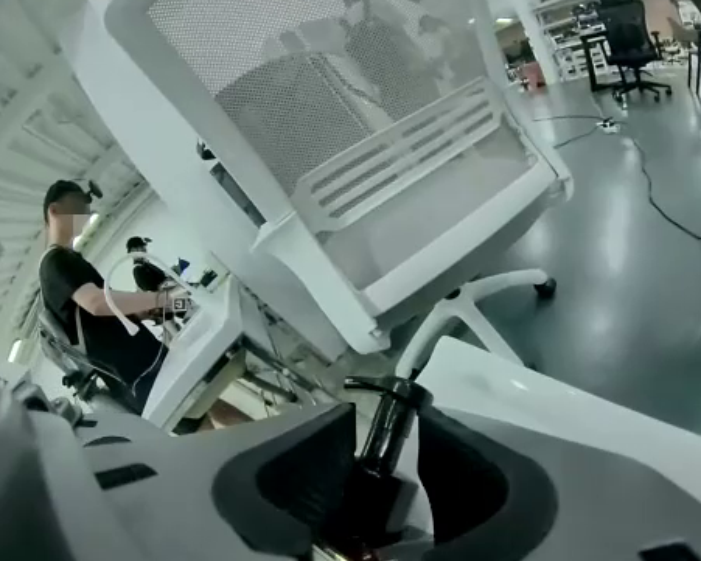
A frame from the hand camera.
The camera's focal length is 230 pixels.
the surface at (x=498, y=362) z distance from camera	119mm.
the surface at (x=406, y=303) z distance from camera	312mm.
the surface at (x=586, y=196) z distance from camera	723mm.
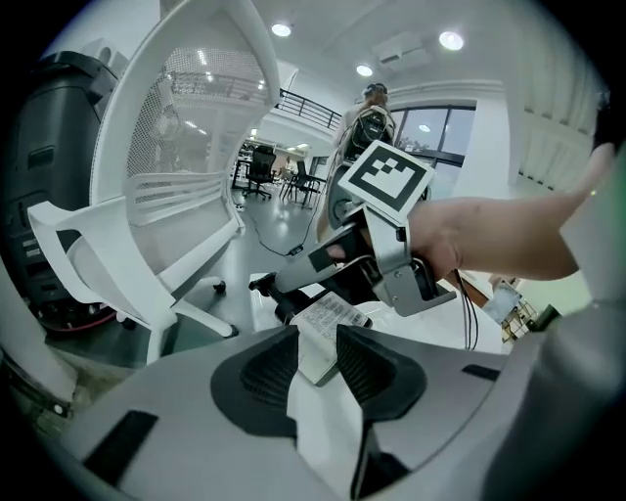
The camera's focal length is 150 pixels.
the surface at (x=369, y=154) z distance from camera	117mm.
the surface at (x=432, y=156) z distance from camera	3104mm.
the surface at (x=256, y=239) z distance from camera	1419mm.
